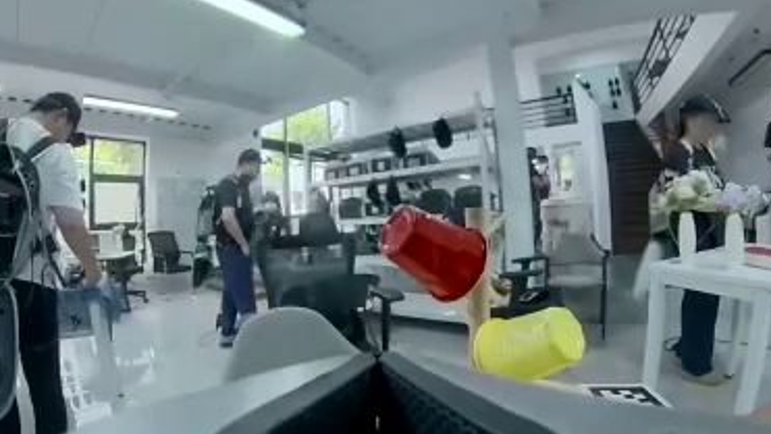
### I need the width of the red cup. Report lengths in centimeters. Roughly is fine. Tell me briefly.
The breadth of the red cup is about 6cm.

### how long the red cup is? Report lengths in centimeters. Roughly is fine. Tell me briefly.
The object referred to as the red cup is roughly 9cm long.

